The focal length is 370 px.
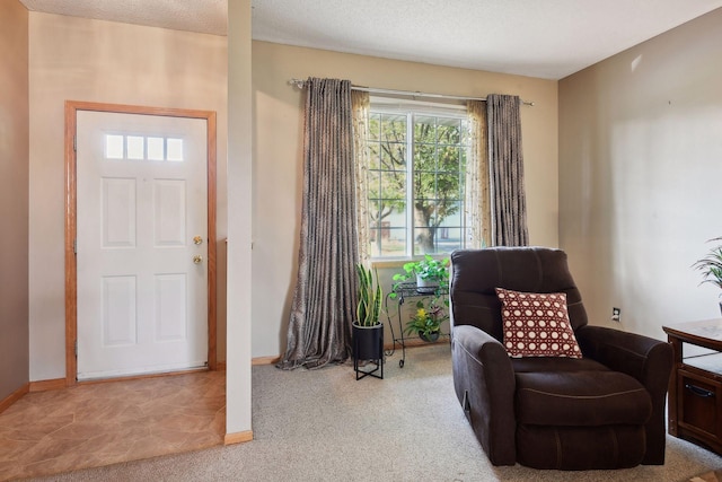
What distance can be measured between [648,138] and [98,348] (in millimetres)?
4628

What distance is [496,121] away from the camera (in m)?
3.59

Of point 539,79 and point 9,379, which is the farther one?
point 539,79

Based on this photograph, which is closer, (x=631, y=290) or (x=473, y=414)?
(x=473, y=414)

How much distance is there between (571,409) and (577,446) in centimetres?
20

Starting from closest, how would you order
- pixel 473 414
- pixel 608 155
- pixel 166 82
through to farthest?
pixel 473 414 → pixel 166 82 → pixel 608 155

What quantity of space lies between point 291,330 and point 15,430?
1.70 m

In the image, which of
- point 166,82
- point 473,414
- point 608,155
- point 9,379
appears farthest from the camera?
point 608,155

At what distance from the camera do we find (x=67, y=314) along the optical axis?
2.63m

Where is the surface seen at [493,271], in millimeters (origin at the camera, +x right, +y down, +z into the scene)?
(844, 194, 2332)

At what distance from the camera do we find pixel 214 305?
2.95 metres

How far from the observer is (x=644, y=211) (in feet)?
10.0

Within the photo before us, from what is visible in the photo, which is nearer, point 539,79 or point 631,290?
point 631,290

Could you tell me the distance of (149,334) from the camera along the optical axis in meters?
2.82

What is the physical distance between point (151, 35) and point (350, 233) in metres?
2.14

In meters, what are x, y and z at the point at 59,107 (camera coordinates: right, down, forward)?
(-2.15, -0.95, 2.60)

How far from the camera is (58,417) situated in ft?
7.27

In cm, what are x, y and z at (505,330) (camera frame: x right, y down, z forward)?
(83, 51, 210)

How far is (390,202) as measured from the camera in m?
3.49

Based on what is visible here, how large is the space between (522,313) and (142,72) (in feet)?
10.3

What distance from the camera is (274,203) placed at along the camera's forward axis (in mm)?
3105

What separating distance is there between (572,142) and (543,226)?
35.1 inches

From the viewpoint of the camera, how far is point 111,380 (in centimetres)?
273
